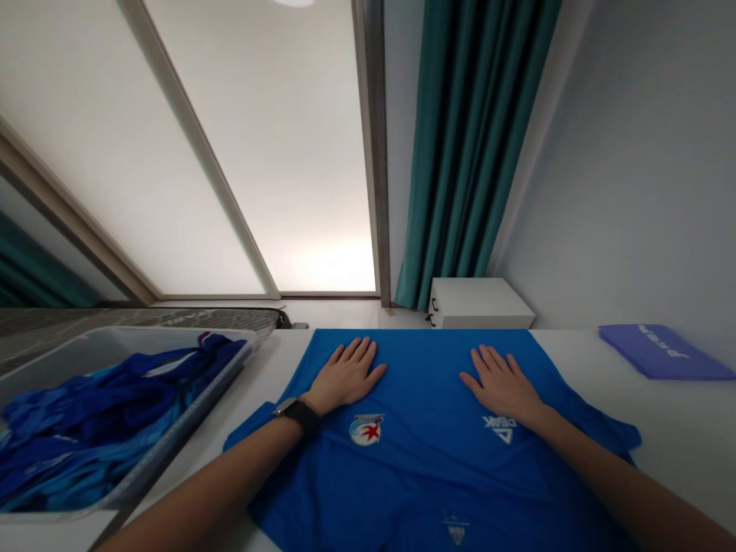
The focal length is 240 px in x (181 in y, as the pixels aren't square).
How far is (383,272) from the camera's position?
158.8 cm

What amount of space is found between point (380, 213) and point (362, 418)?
1.162 metres

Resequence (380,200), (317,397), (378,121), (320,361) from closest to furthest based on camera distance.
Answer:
(317,397)
(320,361)
(378,121)
(380,200)

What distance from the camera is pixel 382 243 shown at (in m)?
1.429

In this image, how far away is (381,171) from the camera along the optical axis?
3.734 feet

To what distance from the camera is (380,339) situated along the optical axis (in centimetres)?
52.9

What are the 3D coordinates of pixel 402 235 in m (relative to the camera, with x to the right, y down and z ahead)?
(0.192, -0.288, 1.284)

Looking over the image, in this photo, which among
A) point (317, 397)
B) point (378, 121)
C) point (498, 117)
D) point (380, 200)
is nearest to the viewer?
point (317, 397)

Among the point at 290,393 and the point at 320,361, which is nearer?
the point at 290,393

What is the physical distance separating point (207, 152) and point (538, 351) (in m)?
1.674

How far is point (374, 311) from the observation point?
1848 millimetres

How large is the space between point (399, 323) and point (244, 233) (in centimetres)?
122.5

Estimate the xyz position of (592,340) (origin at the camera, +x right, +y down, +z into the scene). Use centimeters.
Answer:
(55.8, 21.4, 51.0)

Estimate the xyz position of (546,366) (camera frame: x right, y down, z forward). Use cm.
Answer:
(34.6, 23.3, 41.0)

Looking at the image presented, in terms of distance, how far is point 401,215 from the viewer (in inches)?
47.77

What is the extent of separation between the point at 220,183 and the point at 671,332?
6.184ft

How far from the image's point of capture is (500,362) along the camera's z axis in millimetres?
419

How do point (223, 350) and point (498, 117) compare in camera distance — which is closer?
point (223, 350)

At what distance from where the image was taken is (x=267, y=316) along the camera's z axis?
3.154ft

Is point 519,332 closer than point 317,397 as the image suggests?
No

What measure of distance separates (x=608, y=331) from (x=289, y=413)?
67.8 centimetres

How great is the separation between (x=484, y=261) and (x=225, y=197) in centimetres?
146.8

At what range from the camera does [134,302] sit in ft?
7.604
